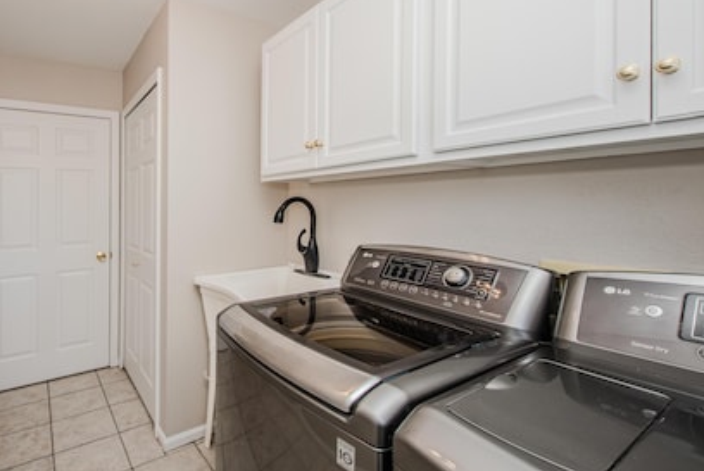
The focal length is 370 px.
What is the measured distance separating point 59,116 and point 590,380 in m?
3.29

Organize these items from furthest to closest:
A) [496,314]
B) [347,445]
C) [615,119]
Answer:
[496,314], [615,119], [347,445]

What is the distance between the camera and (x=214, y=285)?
1755mm

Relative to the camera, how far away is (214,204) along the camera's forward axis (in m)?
1.97

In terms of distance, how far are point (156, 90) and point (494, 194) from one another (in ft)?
6.04

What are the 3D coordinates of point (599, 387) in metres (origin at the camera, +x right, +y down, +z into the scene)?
(0.43, 0.26, 0.80)

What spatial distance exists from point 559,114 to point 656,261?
0.48 meters

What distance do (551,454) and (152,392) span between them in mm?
2268

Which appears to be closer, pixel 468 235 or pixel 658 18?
pixel 658 18

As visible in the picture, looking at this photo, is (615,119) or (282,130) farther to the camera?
(282,130)

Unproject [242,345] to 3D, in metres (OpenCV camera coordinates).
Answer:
(-0.30, 0.28, 0.97)

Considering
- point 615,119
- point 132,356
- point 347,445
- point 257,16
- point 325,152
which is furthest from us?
point 132,356

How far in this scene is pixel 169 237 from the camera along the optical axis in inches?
72.1

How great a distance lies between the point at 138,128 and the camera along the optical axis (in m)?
2.29

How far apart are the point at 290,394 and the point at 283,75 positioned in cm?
138

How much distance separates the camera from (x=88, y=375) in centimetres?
266

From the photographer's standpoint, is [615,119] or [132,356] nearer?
[615,119]

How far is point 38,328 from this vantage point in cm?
246

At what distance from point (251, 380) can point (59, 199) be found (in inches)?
99.5

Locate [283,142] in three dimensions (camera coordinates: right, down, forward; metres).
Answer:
(-0.35, -0.45, 1.70)

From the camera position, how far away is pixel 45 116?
2325 mm

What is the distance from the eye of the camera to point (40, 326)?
2.46 meters

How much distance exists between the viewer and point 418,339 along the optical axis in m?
1.02
